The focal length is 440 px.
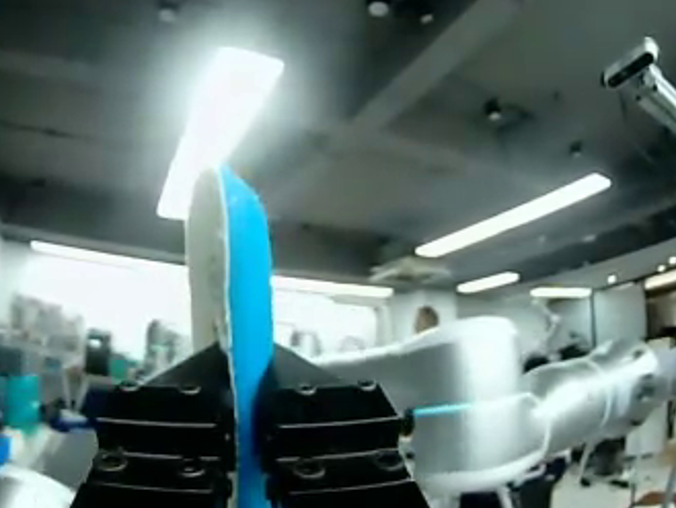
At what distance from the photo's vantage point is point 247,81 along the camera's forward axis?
1.943 m

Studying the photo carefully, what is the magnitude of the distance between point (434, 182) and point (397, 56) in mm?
1707

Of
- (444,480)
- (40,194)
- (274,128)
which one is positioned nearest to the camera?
(444,480)

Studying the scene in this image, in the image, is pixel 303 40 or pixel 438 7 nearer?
pixel 438 7

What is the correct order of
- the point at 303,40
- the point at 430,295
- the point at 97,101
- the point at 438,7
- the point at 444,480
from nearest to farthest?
the point at 444,480 < the point at 438,7 < the point at 303,40 < the point at 97,101 < the point at 430,295

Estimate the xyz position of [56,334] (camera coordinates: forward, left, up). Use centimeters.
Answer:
(407.9, 306.1, -101.2)

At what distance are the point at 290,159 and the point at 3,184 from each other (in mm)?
3445

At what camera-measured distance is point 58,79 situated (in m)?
2.259

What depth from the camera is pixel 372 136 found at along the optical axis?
2798 mm

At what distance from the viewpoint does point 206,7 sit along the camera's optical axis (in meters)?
1.964

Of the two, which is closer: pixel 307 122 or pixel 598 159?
pixel 307 122

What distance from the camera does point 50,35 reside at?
1.914 m

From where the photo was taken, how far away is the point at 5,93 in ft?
7.810

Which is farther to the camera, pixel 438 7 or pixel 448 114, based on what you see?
pixel 448 114

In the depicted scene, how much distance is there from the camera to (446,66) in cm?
204.2

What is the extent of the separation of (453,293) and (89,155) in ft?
15.702

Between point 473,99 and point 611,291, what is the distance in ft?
13.758

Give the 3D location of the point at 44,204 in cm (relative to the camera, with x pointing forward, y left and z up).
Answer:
(401.8, 323.5, 47.0)

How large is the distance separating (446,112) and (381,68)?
812 mm

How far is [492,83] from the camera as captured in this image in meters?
2.585

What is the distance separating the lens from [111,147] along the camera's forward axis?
3.192m

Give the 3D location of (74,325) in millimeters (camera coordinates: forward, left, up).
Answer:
(4197, 2875, -905)

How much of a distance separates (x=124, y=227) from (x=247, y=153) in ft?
6.198
